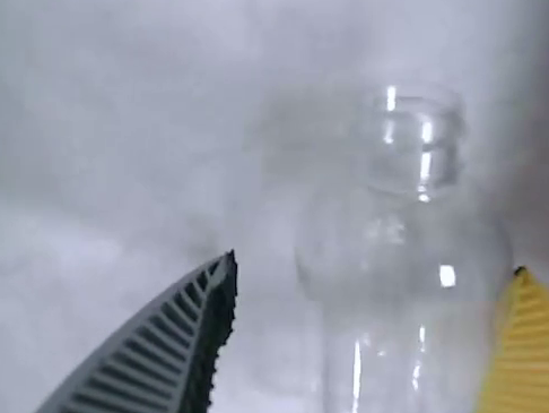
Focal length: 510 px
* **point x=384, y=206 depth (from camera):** 12 cm
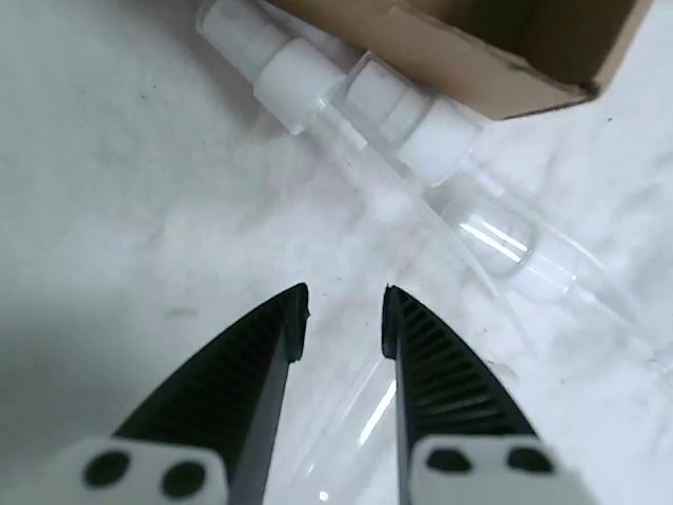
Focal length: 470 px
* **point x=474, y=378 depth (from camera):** 10 cm
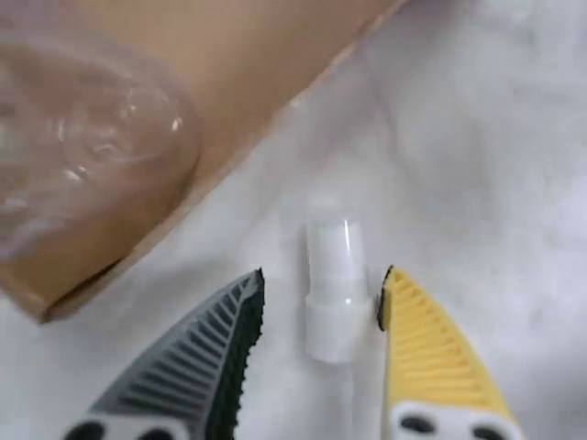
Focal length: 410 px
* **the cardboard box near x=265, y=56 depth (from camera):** 13 cm
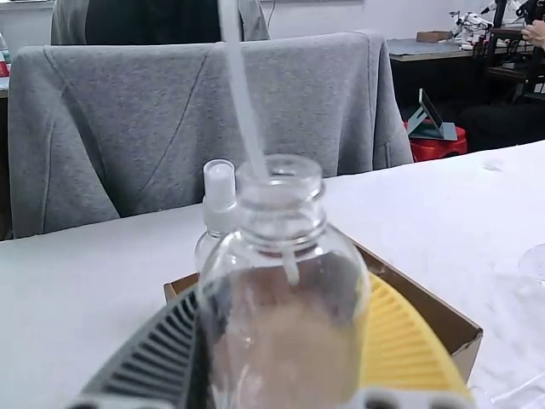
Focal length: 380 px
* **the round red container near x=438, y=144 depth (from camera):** 119 cm
